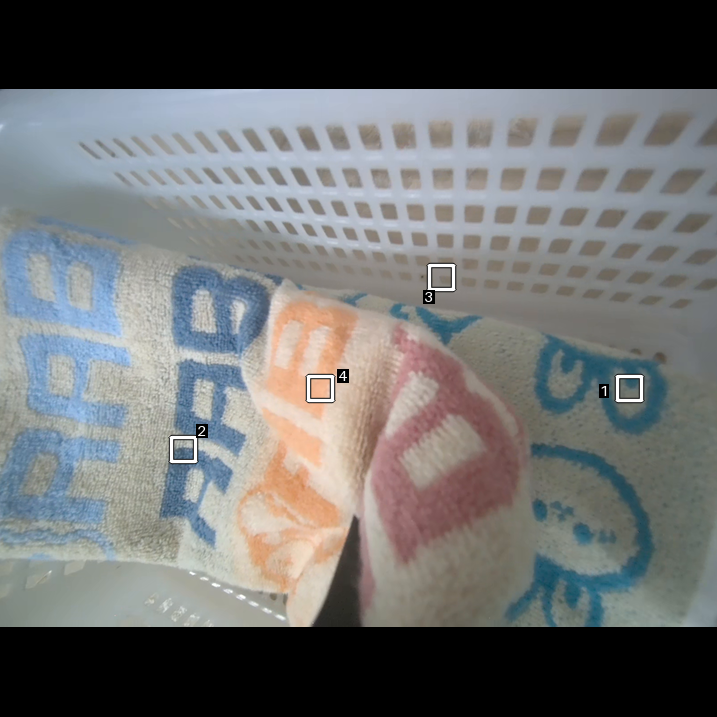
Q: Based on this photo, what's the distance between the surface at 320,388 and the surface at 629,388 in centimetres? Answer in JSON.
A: {"value_cm": 9.7}
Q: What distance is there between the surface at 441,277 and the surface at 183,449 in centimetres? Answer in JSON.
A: {"value_cm": 13.1}
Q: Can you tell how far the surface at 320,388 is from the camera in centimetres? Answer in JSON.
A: {"value_cm": 9.3}
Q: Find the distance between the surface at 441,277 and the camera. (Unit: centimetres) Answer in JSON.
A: {"value_cm": 14.2}
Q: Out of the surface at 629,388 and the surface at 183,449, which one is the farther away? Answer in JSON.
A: {"value": "surface at 183,449"}
